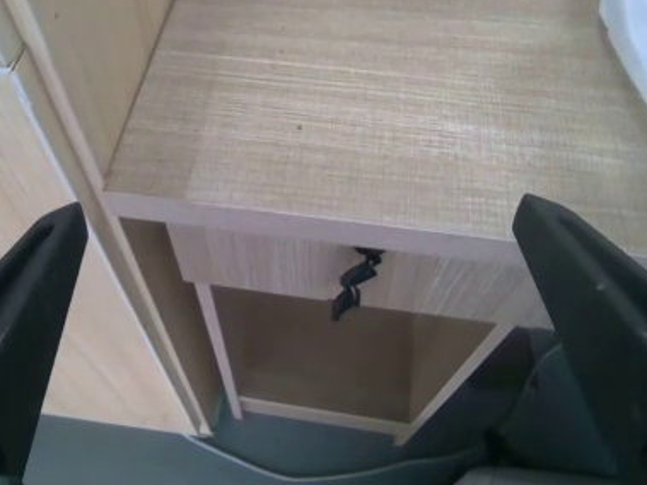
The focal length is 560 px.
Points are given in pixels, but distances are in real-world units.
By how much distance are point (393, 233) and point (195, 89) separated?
0.165 m

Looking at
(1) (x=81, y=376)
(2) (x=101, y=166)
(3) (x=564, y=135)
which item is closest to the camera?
(2) (x=101, y=166)

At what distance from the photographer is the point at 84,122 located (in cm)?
29.0

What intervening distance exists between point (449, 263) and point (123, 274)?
23.5cm

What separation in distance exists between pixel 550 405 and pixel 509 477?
15.8cm

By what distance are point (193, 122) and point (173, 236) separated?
0.279 ft

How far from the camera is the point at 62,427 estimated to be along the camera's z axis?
0.882m

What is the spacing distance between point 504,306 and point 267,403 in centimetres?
50.4

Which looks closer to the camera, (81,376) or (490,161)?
(490,161)

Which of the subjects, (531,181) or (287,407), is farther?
(287,407)

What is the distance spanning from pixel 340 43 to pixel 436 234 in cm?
16.3

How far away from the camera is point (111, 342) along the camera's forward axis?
0.517 meters

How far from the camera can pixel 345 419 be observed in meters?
0.870

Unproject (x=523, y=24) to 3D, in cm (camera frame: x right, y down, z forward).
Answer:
(14.3, -15.9, 42.7)

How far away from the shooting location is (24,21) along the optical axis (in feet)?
0.738

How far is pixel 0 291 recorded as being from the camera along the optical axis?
92mm

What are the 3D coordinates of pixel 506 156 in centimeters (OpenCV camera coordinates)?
(11.1, -5.4, 36.4)

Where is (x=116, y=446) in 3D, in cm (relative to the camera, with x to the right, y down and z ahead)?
(-34.0, 33.7, 87.7)

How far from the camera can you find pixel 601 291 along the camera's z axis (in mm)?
103

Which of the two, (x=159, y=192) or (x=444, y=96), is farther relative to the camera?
(x=444, y=96)

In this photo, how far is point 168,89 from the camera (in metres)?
0.369

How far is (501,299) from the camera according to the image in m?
0.425

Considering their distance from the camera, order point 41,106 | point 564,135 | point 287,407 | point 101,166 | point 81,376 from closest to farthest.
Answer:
point 41,106, point 101,166, point 564,135, point 81,376, point 287,407
